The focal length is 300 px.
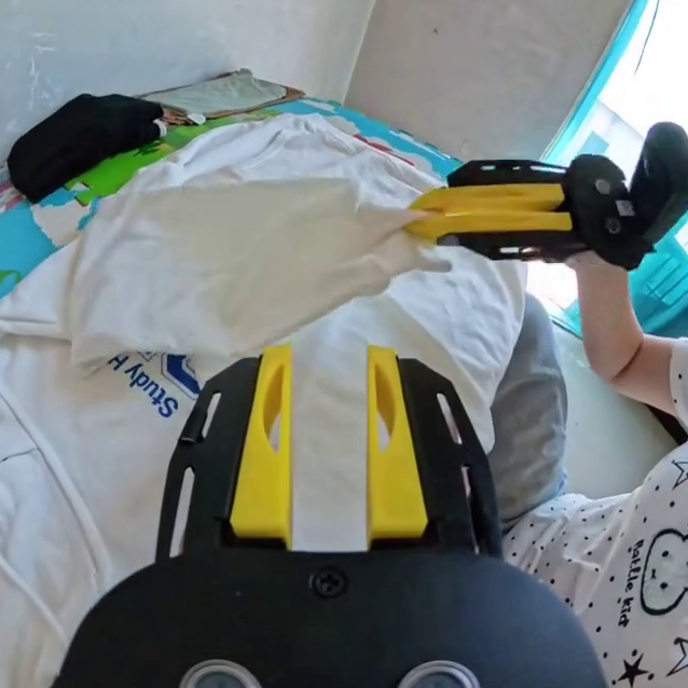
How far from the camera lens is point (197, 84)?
2.122 feet

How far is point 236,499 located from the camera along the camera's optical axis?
64 millimetres

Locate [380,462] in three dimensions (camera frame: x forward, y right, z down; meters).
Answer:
(0.075, 0.009, 0.030)

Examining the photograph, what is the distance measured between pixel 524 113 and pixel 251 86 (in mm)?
1263

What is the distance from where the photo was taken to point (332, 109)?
2.288ft

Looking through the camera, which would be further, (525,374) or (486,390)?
(525,374)

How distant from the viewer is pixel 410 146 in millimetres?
650

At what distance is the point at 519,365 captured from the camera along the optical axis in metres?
0.399

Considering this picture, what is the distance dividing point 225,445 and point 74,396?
22.5cm

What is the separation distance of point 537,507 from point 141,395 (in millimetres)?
546

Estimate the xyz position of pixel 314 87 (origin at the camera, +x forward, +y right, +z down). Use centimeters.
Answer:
(116.0, -13.5, -124.2)

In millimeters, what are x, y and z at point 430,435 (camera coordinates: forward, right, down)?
(82, 25, 26)

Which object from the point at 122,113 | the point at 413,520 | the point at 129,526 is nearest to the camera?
the point at 413,520

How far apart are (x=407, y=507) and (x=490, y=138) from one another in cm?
176.1

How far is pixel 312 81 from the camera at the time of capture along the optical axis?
1.115 m

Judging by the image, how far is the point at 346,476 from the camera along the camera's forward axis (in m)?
0.214

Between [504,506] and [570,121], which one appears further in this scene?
[570,121]

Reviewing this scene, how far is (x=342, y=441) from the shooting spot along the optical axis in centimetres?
22.6

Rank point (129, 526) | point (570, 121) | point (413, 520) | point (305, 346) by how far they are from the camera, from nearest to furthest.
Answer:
point (413, 520) < point (129, 526) < point (305, 346) < point (570, 121)

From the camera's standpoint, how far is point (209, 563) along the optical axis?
0.047m

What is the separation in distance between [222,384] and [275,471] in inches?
1.49

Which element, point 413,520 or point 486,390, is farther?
point 486,390
